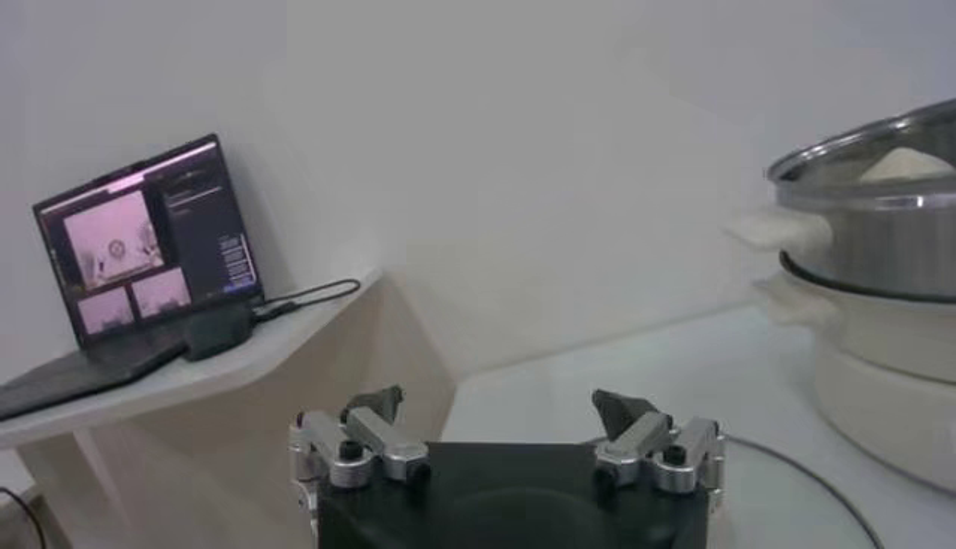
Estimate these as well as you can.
Based on the photo, the length of the handle at pixel column 774, row 228 is estimated at 7.0 centimeters.
The camera sees the handle at pixel column 774, row 228 at a depth of 34.6 centimeters.
The camera is separated from the laptop by 73.0 centimeters.
